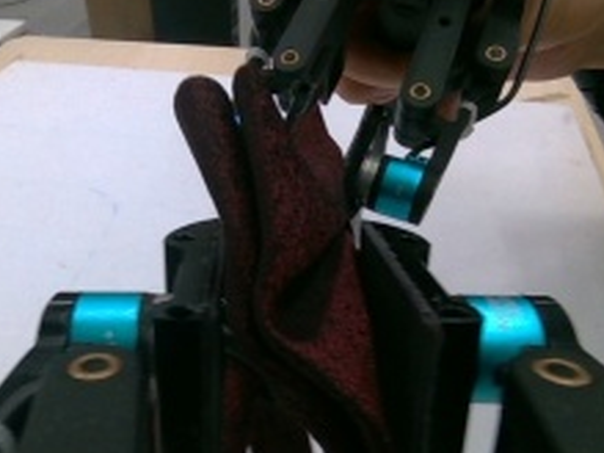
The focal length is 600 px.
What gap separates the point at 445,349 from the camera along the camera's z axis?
0.256ft

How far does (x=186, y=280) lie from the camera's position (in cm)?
8.5

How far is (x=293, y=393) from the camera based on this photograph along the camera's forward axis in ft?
0.30

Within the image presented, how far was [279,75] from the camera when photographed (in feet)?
0.54

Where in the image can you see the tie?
[282,189]

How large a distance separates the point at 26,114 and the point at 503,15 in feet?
1.36

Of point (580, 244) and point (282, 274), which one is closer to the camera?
point (282, 274)

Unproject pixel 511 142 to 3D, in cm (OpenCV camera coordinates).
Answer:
(15.2, -6.1, 46.2)

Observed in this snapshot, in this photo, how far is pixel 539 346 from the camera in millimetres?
82

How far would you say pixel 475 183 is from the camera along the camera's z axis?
415 millimetres

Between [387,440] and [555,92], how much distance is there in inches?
19.90

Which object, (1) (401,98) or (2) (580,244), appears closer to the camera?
(1) (401,98)

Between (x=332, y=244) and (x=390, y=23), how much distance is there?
0.12 m

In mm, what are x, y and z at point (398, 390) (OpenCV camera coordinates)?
(14, 24, 88)

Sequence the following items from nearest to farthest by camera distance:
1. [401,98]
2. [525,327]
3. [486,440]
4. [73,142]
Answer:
[525,327]
[401,98]
[486,440]
[73,142]

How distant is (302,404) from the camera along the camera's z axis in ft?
0.30

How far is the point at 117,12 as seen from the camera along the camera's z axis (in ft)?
6.87
